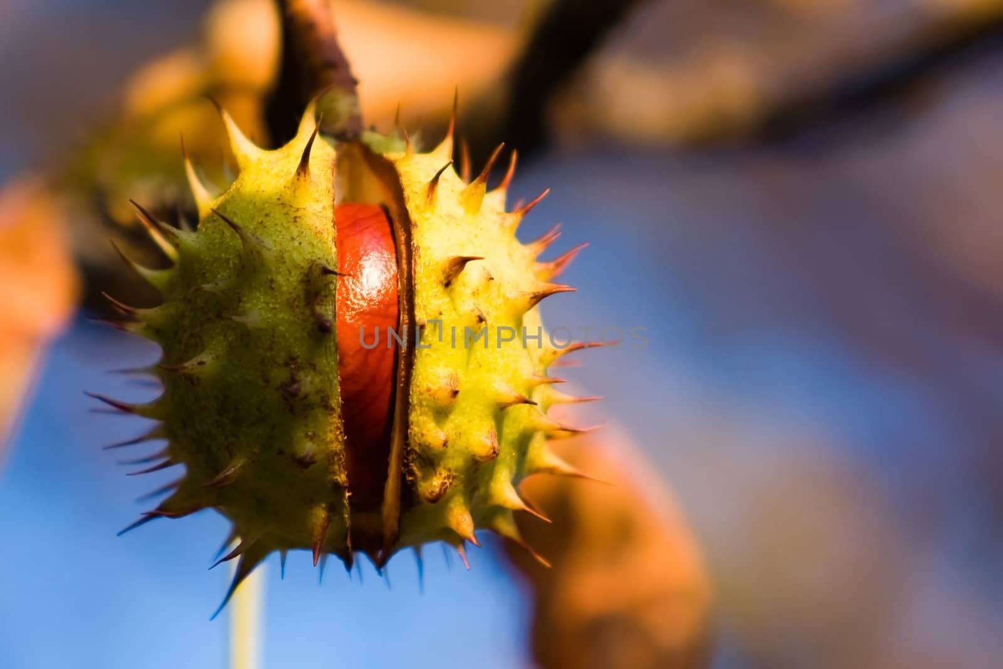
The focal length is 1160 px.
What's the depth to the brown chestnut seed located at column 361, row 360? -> 12.6 cm.
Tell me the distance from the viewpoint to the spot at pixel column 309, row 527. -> 12.5 cm.
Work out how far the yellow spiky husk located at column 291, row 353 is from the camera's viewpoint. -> 12.1 cm.
